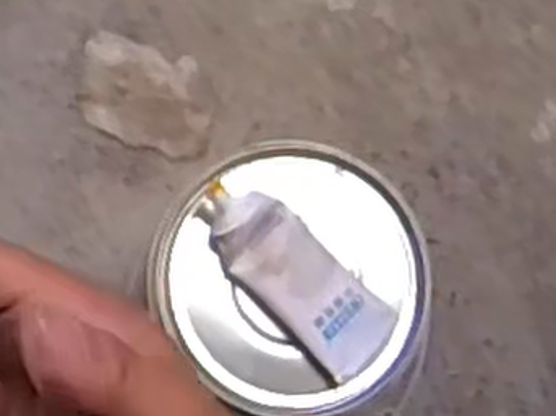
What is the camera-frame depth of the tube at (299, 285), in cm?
65.4
